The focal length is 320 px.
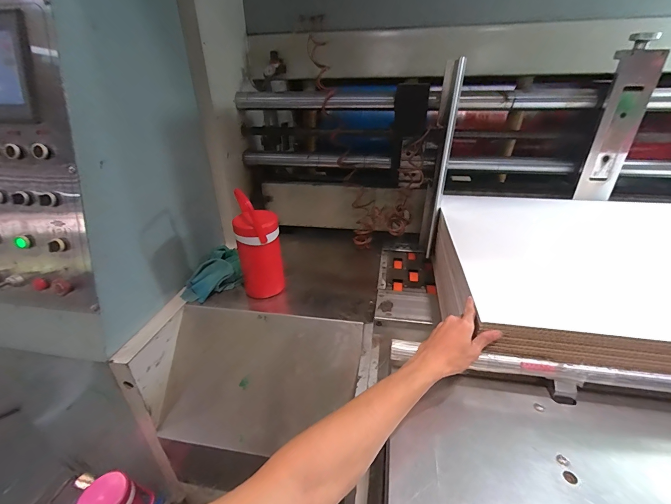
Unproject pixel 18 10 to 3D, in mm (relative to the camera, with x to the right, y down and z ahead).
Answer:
(-559, -425, 565)

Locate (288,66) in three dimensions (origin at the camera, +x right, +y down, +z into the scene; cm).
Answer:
(-16.3, -64.9, 111.9)

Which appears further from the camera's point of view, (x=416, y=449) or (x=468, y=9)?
(x=468, y=9)

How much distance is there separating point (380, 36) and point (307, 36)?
0.960ft

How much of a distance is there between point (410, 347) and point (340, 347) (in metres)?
0.324

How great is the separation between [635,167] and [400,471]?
3.741ft

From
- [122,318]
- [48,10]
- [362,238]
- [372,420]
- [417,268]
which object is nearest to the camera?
[372,420]

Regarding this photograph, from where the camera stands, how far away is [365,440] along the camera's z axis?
13.10 inches

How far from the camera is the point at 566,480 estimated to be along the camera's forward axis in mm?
388

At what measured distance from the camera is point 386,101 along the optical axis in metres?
1.046

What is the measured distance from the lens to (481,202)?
1.022 metres

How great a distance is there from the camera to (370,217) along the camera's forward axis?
1.122 metres

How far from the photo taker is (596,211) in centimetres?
92.2

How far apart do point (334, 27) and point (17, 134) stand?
0.930 metres

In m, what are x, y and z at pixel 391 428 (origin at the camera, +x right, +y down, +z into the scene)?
(0.065, 0.207, 0.376)

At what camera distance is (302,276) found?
1047mm

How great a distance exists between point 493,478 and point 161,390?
0.781 meters

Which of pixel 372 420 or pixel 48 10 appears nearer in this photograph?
pixel 372 420

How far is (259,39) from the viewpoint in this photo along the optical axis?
44.19 inches

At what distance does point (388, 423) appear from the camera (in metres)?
0.372

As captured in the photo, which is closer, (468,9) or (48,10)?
(48,10)

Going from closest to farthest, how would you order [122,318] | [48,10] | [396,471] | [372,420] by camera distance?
[372,420], [396,471], [48,10], [122,318]

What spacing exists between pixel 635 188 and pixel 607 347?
85.7cm
